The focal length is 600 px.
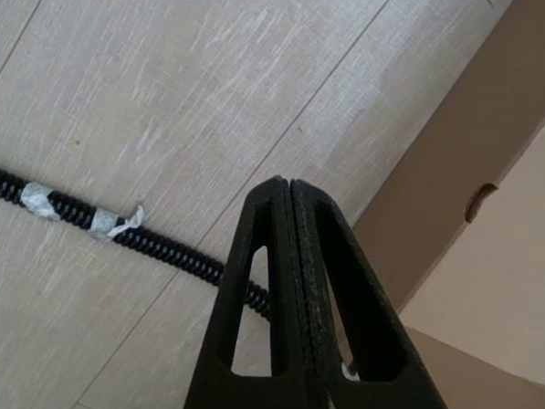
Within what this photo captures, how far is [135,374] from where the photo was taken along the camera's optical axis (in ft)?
1.83

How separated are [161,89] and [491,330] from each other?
1.265 ft

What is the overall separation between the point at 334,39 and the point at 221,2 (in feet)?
0.29

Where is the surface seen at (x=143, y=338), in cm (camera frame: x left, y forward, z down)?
(12.1, 54.2, 12.5)

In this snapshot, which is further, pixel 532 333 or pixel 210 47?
pixel 532 333

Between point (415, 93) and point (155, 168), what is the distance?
0.707 ft

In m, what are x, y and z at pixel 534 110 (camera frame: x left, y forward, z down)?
(-0.160, 0.375, -0.058)

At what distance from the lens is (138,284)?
0.52 meters

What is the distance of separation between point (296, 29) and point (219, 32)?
5.7 centimetres

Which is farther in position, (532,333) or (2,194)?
(532,333)

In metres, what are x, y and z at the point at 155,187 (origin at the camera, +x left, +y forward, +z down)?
(0.097, 0.482, -0.014)

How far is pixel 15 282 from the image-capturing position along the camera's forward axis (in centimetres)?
50.1

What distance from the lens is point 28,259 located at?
1.618 feet

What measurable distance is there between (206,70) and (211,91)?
0.64 inches

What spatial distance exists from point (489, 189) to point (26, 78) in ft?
1.10

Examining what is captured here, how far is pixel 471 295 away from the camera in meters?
0.56

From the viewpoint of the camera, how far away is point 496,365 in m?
0.60

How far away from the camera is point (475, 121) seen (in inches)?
16.84

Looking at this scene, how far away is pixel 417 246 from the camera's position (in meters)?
0.42

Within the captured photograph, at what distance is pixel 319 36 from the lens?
0.45 metres
